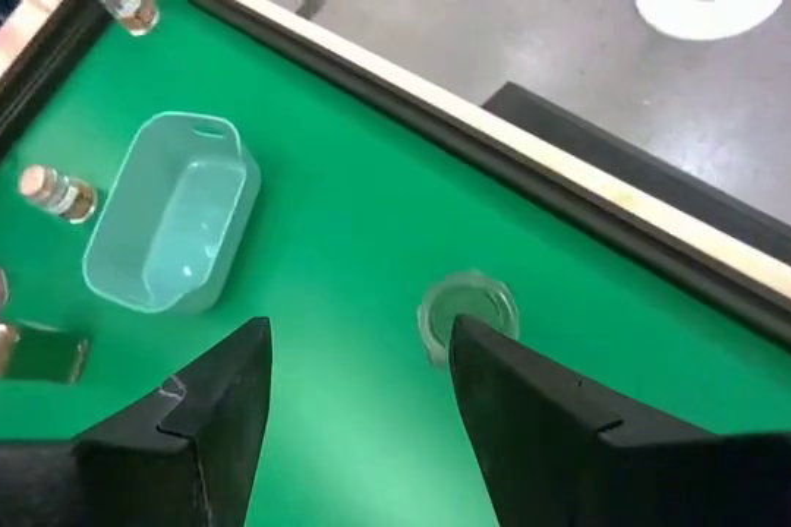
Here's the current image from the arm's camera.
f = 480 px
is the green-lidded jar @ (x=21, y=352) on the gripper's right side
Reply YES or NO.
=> NO
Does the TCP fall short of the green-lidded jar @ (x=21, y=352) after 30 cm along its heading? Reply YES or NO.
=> NO
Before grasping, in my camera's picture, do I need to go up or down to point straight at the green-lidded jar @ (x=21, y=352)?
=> down
